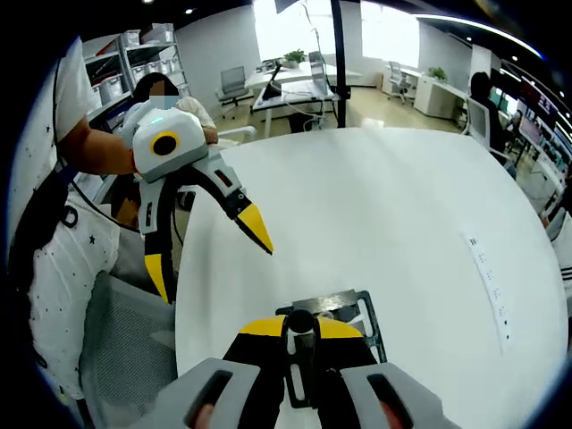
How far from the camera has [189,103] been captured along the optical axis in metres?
0.663

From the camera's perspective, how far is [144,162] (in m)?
0.127

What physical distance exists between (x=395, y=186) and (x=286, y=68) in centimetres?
251.9

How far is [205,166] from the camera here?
0.592 ft

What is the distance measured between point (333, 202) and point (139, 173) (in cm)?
32.6

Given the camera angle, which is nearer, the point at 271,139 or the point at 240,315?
the point at 240,315

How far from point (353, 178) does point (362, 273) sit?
0.223 metres

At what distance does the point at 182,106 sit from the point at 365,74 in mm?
3623

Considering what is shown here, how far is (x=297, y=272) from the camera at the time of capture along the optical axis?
0.292m

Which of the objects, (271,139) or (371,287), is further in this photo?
(271,139)

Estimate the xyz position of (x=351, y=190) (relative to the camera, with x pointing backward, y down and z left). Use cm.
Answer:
(-38.2, -7.2, -12.1)

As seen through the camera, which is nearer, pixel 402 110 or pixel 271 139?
pixel 271 139

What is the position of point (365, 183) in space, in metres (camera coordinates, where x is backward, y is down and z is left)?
(-0.391, -0.092, -0.156)

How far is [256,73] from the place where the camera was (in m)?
1.969

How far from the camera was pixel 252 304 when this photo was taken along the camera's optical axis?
0.268 meters

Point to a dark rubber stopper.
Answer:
(300, 323)

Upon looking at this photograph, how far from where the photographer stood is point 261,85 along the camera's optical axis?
1.433 metres

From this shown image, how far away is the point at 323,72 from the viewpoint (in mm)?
462
